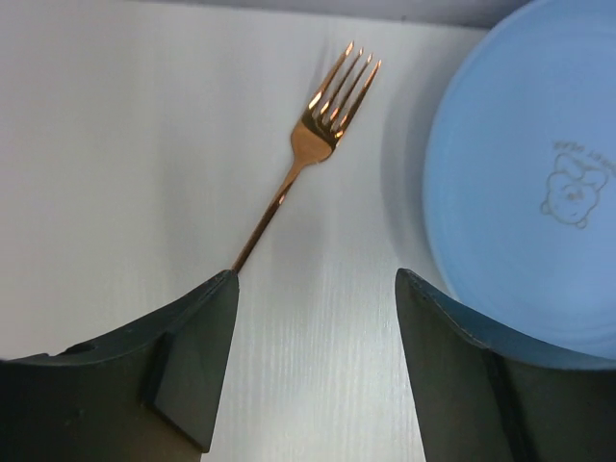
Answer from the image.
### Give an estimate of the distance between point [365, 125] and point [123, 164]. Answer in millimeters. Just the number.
125

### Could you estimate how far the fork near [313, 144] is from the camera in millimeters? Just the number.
194

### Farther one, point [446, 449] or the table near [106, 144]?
table near [106, 144]

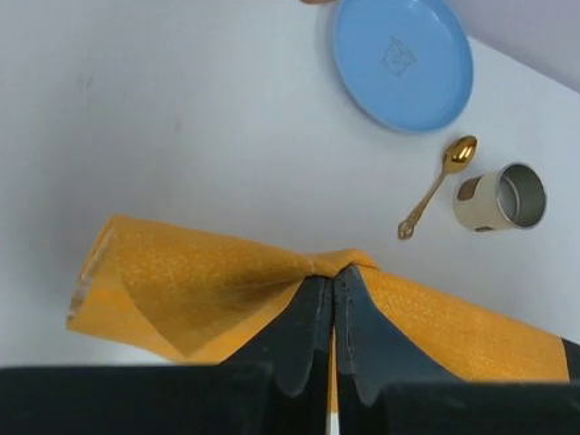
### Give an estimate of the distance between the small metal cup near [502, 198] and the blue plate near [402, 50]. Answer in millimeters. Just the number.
219

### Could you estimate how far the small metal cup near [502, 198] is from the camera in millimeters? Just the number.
606

